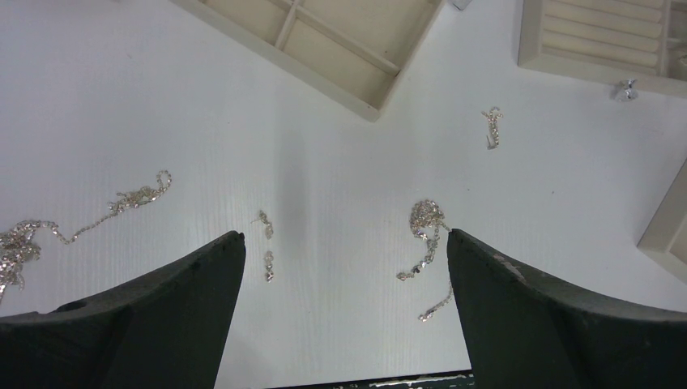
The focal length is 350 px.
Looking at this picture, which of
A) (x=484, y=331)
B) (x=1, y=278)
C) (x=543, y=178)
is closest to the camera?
(x=484, y=331)

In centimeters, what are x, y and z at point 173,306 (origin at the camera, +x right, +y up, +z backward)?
(-4.4, -2.8, -8.8)

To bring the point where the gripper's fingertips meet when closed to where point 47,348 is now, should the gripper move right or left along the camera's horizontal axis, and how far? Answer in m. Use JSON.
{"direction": "left", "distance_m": 0.043}

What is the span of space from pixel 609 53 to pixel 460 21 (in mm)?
157

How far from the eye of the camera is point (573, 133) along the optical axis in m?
0.355

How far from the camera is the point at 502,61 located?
0.342 metres

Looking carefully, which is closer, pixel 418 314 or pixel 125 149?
pixel 125 149

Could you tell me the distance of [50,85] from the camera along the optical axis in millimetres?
282

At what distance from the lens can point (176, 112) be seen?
29.7 centimetres

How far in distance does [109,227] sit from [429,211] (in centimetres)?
28.0

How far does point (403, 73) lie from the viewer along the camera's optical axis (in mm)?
298

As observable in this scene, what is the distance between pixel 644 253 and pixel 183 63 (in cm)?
49.1

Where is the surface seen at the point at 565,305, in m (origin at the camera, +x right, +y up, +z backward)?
(0.045, -0.023, -0.072)

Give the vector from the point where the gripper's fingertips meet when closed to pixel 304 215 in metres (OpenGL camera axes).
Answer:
(-0.038, 0.000, -0.165)

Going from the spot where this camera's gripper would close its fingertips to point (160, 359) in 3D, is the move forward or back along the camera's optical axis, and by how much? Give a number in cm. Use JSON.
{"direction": "back", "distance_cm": 6.8}

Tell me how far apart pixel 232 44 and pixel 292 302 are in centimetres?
23.3

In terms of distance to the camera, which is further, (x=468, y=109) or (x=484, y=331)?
(x=468, y=109)

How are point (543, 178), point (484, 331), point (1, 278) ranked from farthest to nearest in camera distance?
1. point (543, 178)
2. point (1, 278)
3. point (484, 331)

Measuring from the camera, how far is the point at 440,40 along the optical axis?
333mm

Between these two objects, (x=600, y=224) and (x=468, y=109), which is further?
(x=600, y=224)

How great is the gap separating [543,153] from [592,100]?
0.080 m

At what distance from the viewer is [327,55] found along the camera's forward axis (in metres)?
0.313

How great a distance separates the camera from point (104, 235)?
0.289 meters

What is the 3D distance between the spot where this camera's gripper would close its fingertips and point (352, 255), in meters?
0.176

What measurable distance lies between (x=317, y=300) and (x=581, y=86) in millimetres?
340

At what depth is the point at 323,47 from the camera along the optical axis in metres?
0.313

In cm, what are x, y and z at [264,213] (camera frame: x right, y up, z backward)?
(-7.5, -1.6, -30.9)
